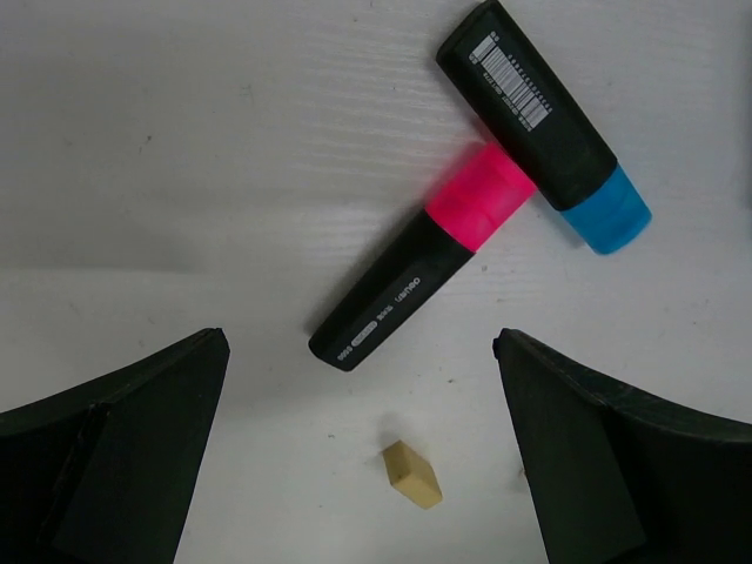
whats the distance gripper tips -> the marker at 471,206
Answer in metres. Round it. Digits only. 0.06
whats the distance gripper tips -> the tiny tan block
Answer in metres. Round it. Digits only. 0.11
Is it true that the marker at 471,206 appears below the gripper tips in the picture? no
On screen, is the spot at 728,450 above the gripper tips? no
